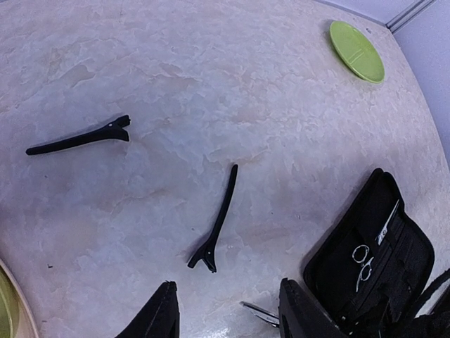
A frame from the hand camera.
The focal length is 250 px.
Would the hand remain short of the long thin black hair clip at (113, 130) following a 0.08 m forward move along its axis? Return a boolean.

true

Figure out if the end effector must move up or down in its own image frame to point at the long thin black hair clip at (113, 130). Use a full sentence.

For the fingers to point right at the long thin black hair clip at (113, 130), the wrist-cam view says move up.

With respect to the gripper, is the long thin black hair clip at (113, 130) located on the left or on the right? Use a full sentence.

The long thin black hair clip at (113, 130) is positioned to the gripper's left.

